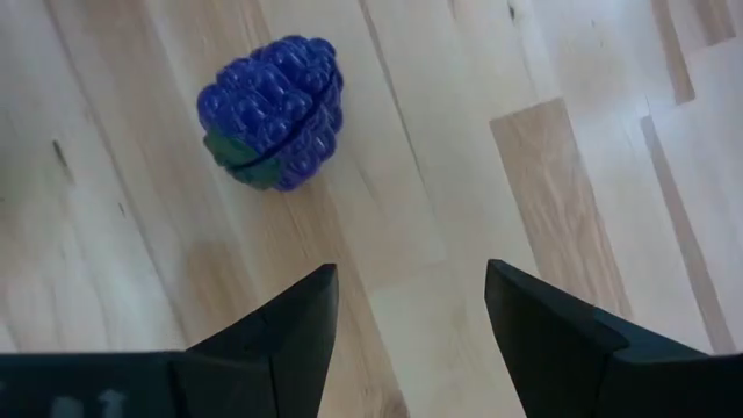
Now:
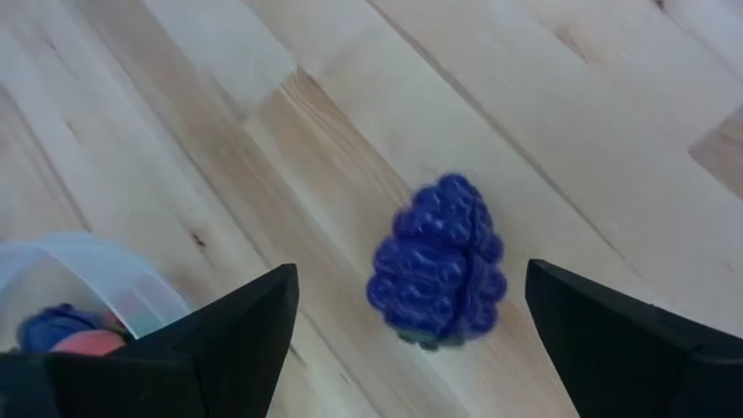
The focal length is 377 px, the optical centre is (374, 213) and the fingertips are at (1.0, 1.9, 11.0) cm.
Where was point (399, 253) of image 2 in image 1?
[252, 70]
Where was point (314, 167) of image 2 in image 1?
out of view
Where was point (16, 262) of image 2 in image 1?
out of view
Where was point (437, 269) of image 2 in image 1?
[282, 98]
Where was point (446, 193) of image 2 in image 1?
[315, 49]
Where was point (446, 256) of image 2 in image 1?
[297, 90]
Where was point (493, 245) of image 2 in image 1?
[338, 113]
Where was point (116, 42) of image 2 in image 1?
out of view
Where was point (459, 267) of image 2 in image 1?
[305, 105]
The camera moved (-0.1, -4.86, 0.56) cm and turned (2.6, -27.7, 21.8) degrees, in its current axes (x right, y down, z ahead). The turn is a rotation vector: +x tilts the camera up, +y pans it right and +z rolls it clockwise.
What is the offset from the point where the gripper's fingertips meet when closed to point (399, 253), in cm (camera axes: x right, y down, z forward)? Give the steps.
Same point in image 1: (252, 70)
Lens distortion: small
Without the rotation = (252, 70) rotated by (-2.6, 27.7, -21.8) degrees = (397, 115)
Shift in y = 115 - 253 = -138 px
Pixels from centre = 115 - 213 = -98 px
Depth = (focal length * move down - pixels from centre * move ahead) / shift = (377 * (-4.86) - (-98) * 0.56) / (-138) = (-1832.22 - (-54.88)) / (-138) = -1777.34 / (-138) = 12.9 cm
Right of the camera = (x - centre x) * depth / focal length = (399 - 374) * 12.9 / 377 = 0.9 cm
Down from the camera = (y - centre y) * depth / focal length = (253 - 213) * 12.9 / 377 = 1.4 cm
Offset = (right, down, depth) - fingertips = (0.9, 1.4, 12.9) - (1.0, 1.9, 11.0) = (-0.1, -0.5, 1.9) cm
Between the fingers? no
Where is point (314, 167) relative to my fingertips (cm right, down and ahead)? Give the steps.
Same point in image 1: out of view, so can't triangulate
Depth by eye ≈ 18.5 cm
Right of the camera = (x - centre x) * depth / focal length = (314 - 374) * 18.5 / 377 = -2.9 cm
Down from the camera = (y - centre y) * depth / focal length = (167 - 213) * 18.5 / 377 = -2.3 cm
Offset = (right, down, depth) - fingertips = (-2.9, -2.3, 18.5) - (1.0, 1.9, 11.0) = (-3.9, -4.2, 7.5) cm
Between the fingers? no
